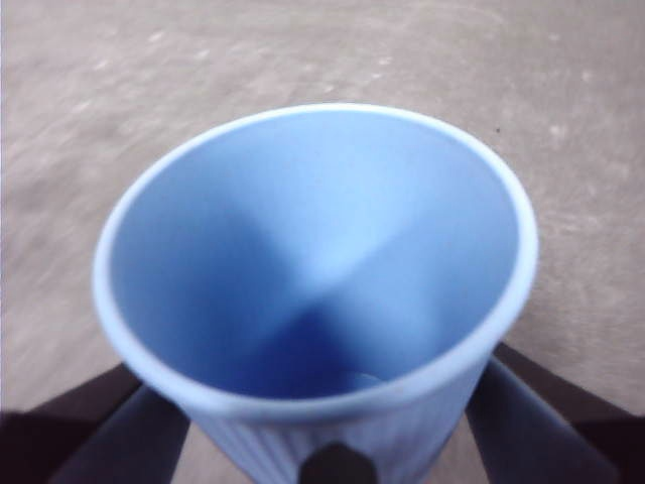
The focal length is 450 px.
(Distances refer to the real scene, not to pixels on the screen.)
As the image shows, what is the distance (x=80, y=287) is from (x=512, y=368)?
0.238 metres

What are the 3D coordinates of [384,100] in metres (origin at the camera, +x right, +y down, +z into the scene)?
(0.044, -0.114, 0.369)

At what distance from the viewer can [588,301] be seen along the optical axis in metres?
0.224

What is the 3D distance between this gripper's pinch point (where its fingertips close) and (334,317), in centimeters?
0.9

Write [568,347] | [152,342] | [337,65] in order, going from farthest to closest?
[337,65] → [568,347] → [152,342]

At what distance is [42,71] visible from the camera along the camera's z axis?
45.9 cm

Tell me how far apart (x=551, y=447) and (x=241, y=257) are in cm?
8.0

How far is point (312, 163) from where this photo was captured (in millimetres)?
114

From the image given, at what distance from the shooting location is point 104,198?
307mm

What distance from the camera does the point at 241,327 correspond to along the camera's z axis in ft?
0.410

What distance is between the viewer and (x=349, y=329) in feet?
0.477

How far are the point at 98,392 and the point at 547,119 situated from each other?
0.337m

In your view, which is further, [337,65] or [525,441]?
[337,65]

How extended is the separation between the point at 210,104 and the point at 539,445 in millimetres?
365

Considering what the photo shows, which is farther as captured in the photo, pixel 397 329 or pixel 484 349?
pixel 397 329

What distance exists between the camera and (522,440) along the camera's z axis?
93 millimetres

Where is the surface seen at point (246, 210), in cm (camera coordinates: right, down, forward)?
(-2.1, -0.8, 11.4)

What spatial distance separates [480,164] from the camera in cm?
8.8

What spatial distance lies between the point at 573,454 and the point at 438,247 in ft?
0.160

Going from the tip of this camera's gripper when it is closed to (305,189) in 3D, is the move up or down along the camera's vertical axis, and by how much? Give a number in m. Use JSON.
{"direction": "up", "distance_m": 0.039}

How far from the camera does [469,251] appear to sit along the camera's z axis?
0.318 ft

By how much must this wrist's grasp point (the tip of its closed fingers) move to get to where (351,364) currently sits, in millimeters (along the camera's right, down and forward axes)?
(7, 17, 22)

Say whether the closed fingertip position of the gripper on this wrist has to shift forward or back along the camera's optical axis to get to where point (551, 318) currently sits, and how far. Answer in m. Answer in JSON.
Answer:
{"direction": "forward", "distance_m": 0.086}

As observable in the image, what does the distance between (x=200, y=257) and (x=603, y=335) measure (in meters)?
0.193

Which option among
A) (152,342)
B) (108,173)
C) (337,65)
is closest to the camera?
(152,342)

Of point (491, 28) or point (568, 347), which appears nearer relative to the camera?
point (568, 347)

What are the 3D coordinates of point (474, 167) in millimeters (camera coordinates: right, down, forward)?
(29, -14, 90)
